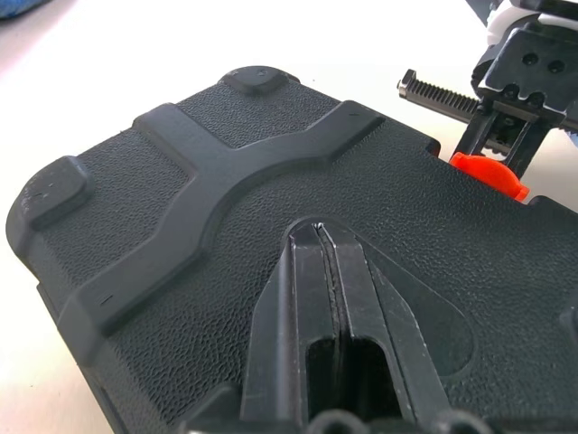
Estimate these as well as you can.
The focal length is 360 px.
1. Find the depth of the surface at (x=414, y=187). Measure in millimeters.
121 mm.
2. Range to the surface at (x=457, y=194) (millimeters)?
119 mm.
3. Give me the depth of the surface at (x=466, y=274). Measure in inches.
4.0 in.
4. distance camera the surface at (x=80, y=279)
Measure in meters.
0.106 m.
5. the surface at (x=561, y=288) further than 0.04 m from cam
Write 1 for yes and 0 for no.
1
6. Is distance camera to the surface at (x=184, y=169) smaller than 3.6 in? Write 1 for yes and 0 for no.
0
